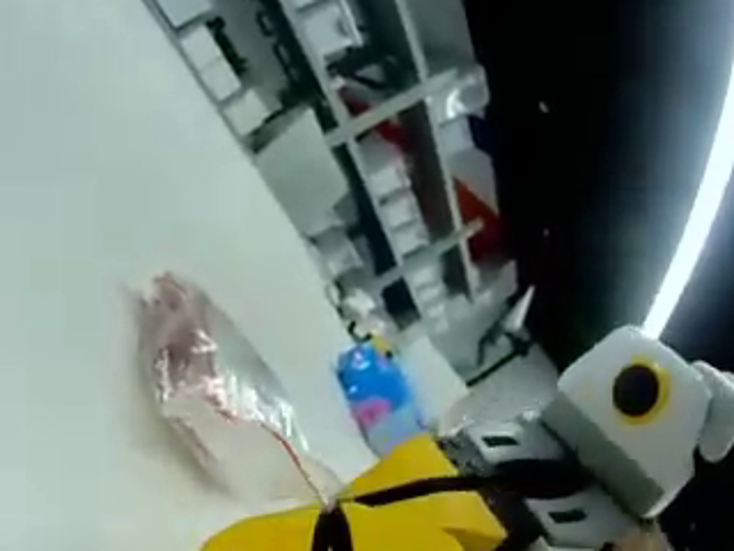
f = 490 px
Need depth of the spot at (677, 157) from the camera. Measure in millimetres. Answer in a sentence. The depth is 2579 mm.
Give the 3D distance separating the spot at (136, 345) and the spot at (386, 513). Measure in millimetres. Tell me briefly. Close to 111 mm.
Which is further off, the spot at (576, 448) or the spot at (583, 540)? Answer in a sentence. It would be the spot at (576, 448).
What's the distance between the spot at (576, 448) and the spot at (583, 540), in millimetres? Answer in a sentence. My estimate is 53 mm.
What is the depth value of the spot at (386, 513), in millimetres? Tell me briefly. Maybe 103 mm.
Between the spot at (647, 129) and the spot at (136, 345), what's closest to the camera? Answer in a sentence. It looks like the spot at (136, 345) is nearer.
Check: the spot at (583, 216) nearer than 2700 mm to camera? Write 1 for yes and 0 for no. 0
